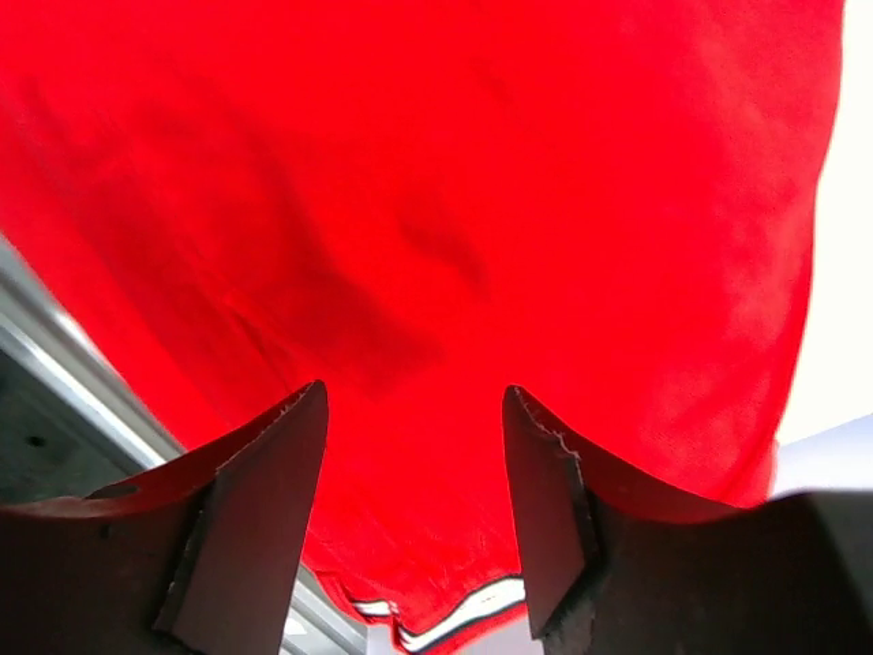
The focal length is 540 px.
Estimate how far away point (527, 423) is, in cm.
11.9
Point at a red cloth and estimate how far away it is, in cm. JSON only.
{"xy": [423, 205], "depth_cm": 15.3}
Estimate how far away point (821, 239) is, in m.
0.215
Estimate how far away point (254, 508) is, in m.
0.091
